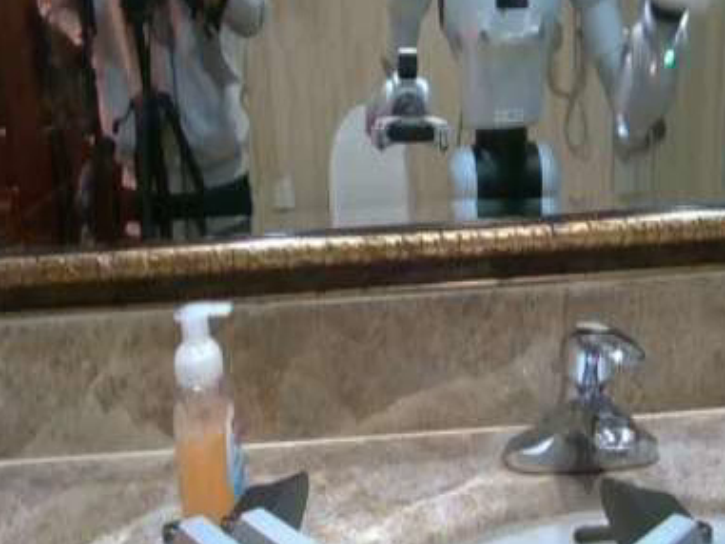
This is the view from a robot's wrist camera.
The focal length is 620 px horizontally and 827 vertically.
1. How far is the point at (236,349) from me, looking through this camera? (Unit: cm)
around 65.2 cm
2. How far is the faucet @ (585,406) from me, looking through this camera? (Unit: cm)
around 54.1 cm
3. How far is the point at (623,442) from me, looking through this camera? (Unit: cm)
around 54.9 cm
